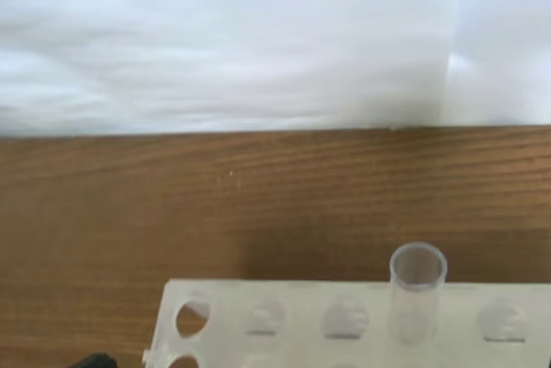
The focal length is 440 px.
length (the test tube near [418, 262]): 1.5 inches.
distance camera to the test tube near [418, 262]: 6.8 inches.
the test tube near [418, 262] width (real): 0.7 inches.
